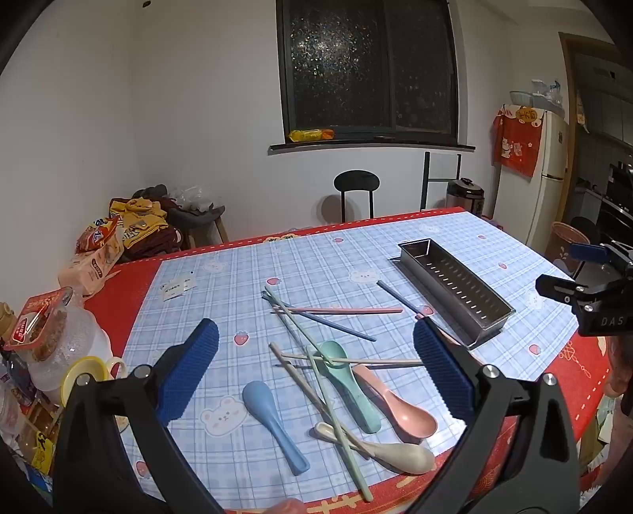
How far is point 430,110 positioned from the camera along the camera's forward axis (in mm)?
1478

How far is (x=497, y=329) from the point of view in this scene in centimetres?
32.7

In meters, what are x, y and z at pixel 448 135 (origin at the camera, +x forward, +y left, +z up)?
(1.596, -1.064, 0.959)

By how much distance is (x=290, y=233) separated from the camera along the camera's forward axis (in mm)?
702

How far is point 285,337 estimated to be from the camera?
0.371 m

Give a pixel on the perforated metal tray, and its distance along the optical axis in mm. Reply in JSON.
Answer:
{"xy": [489, 330], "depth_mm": 306}

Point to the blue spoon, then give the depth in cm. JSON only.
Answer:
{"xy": [273, 423], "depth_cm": 23.6}

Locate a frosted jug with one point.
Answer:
(67, 344)

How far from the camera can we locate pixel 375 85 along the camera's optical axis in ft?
4.242

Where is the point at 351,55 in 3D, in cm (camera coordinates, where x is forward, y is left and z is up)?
(115.8, -21.9, 125.3)

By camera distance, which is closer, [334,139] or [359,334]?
[359,334]

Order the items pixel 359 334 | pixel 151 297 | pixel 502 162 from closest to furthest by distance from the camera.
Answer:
pixel 359 334
pixel 151 297
pixel 502 162

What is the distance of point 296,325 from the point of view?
38.8 centimetres

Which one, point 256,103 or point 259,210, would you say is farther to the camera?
point 259,210

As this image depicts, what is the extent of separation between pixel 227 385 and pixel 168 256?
49.1 centimetres

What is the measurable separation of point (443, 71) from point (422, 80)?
26.9 cm

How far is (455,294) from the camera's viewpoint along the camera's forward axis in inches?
16.85

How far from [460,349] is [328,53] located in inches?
64.64

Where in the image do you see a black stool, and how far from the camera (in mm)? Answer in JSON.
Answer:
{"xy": [357, 180], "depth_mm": 1259}

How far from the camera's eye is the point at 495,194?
1.780 meters

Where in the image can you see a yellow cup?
(94, 367)

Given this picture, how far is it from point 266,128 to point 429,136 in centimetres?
120.2
